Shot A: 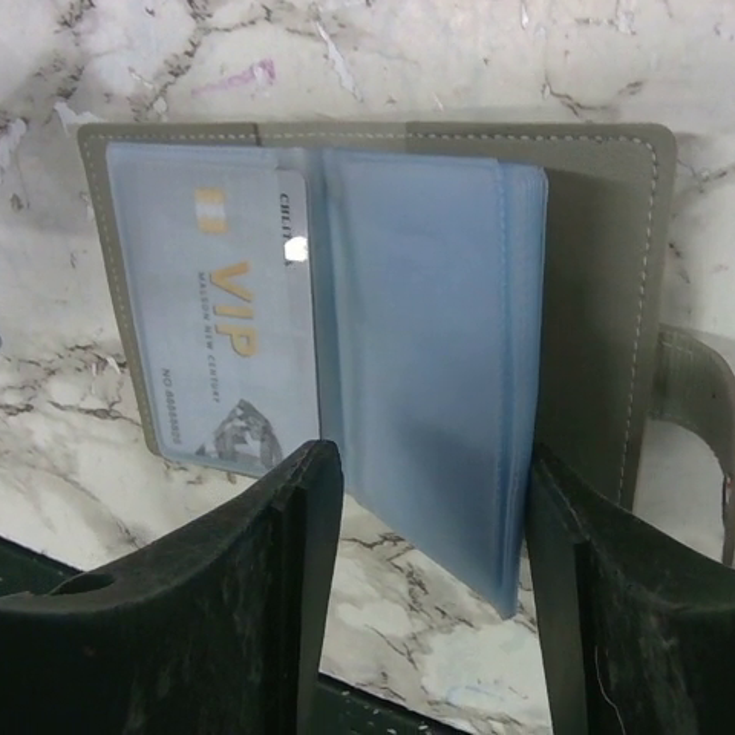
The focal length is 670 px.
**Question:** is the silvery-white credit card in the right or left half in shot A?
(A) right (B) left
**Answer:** B

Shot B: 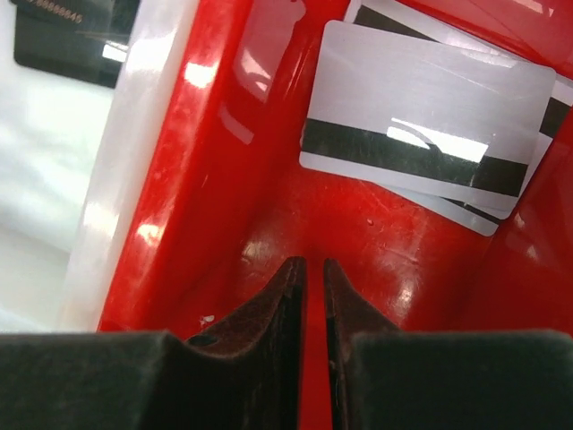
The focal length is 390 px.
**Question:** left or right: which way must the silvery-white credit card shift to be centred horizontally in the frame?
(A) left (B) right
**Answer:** A

